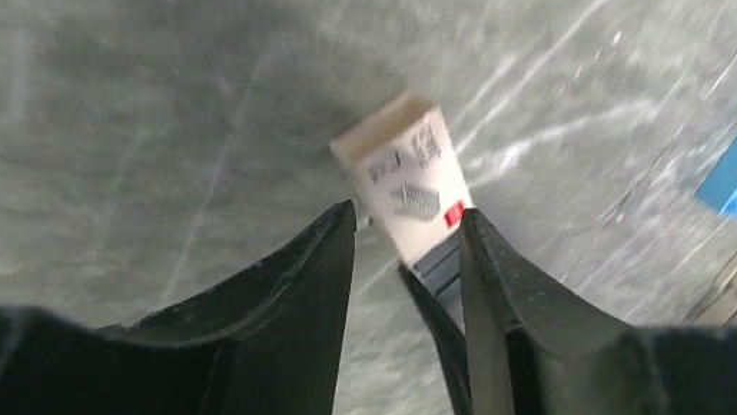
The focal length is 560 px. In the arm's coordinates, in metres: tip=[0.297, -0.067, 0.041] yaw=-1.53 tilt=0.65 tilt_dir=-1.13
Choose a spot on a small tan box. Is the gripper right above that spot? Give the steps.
Small tan box: pixel (397, 153)
Spot straight below the gripper: (367, 174)
Gap right in the picture ≈ 0.011 m
Gap up in the picture ≈ 0.003 m
Picture right, in the arm's axes = (cos(yaw), sin(yaw)) = (cos(-1.53), sin(-1.53)) = (0.041, -0.999)
Picture up, in the arm's axes = (-sin(yaw), cos(yaw)) = (0.999, 0.041)
Move = gap right × picture right + gap up × picture up = 0.011 × (0.041, -0.999) + 0.003 × (0.999, 0.041) = (0.003, -0.011) m
Goal = tip + move = (0.297, -0.067) + (0.003, -0.011) = (0.300, -0.078) m
Length of the move = √(0.003² + (-0.011)²) = 0.011 m
Lined up (within 0.02 m)? 0.011 < 0.02, so yes
